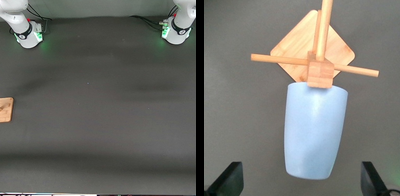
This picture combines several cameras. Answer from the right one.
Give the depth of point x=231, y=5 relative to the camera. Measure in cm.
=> 50.3 centimeters
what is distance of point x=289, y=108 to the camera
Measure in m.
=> 0.246 meters
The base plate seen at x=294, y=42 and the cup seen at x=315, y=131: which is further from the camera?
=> The base plate
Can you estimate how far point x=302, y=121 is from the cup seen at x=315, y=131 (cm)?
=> 1.8 centimeters
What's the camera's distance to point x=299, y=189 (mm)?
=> 633 millimeters
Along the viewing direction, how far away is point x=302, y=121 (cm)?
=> 22.8 centimeters
